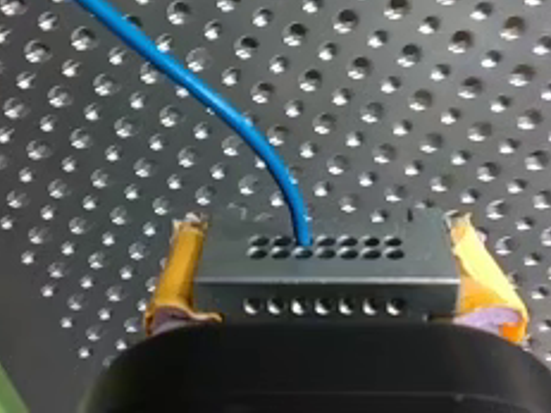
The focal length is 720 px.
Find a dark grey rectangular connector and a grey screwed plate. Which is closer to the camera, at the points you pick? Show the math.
Dark grey rectangular connector: at (373, 275), depth ~ 10.9 cm
Grey screwed plate: at (494, 20), depth ~ 27.4 cm
Depths: 10.9 < 27.4
Answer: dark grey rectangular connector
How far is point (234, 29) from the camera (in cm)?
27.8
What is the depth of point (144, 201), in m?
0.316
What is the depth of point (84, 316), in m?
0.349
